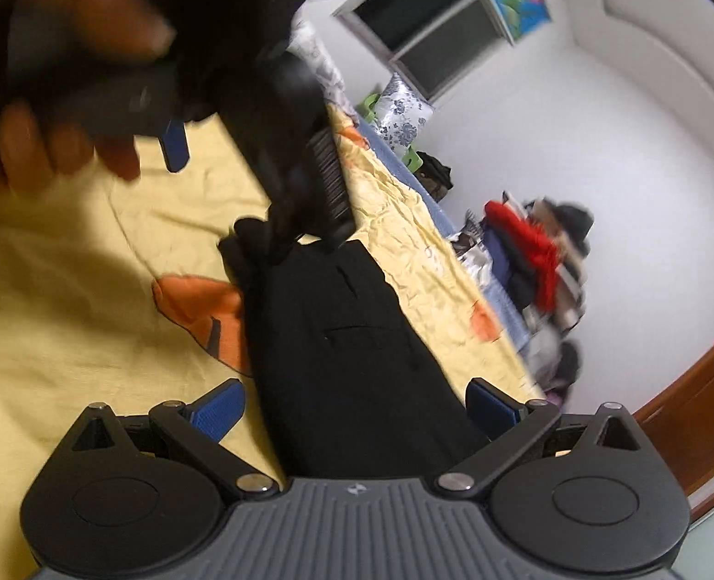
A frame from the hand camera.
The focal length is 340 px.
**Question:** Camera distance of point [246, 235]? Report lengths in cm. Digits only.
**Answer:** 21.9

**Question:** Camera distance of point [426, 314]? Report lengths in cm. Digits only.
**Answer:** 40.2

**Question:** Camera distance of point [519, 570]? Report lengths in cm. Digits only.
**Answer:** 3.2

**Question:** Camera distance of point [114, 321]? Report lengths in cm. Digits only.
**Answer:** 12.0

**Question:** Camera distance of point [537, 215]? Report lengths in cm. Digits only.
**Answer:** 192.0

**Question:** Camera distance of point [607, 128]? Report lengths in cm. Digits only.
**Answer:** 196.9

